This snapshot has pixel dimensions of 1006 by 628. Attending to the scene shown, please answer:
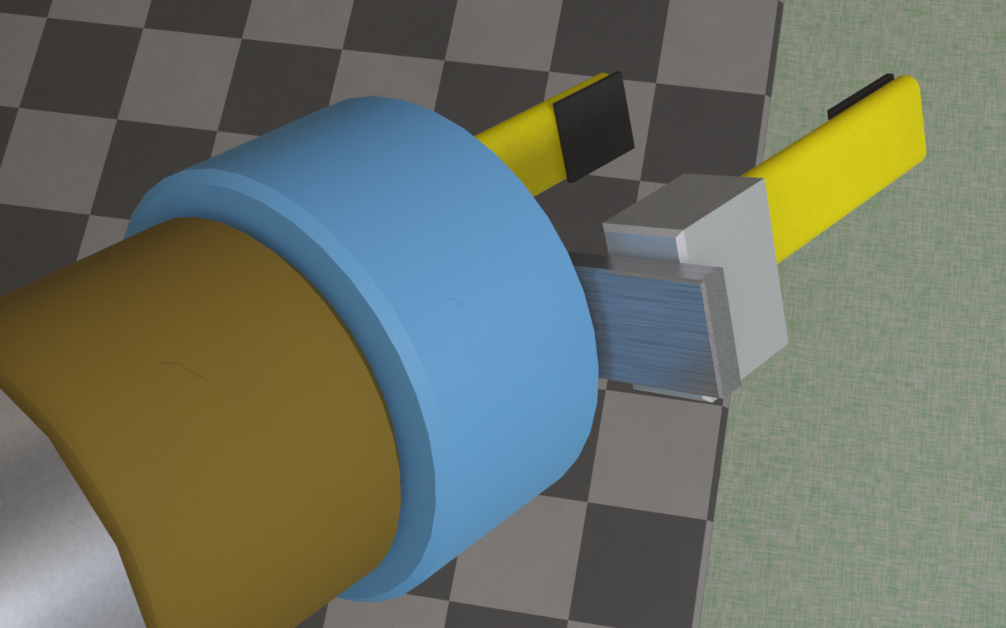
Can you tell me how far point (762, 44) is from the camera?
0.662 meters

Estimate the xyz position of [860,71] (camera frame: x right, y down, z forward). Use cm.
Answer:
(36.3, -24.6, 162.9)

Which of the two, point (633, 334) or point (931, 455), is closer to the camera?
point (633, 334)

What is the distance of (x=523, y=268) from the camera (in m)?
0.246

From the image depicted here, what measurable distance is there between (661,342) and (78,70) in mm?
501

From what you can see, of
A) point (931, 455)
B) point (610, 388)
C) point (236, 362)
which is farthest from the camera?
point (931, 455)

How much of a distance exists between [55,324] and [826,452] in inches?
52.57

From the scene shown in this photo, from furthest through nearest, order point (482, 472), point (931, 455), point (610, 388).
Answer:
point (931, 455) > point (610, 388) > point (482, 472)

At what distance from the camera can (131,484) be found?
0.203 meters

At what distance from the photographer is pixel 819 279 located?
1.555 m

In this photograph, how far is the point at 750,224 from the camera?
0.260 m

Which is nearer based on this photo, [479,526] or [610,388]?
[479,526]

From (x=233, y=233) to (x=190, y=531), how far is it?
49 millimetres

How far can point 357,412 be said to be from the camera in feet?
0.748

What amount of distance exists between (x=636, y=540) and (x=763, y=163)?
0.328 m

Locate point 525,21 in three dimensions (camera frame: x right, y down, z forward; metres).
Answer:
(0.009, -0.124, 0.678)

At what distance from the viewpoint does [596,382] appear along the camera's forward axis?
0.259 m

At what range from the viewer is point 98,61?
0.692m

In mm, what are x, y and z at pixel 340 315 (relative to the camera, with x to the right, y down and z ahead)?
(-24, 0, 234)

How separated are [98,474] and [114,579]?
1.4cm

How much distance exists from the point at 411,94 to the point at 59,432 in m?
0.482

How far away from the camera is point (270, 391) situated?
0.220 metres
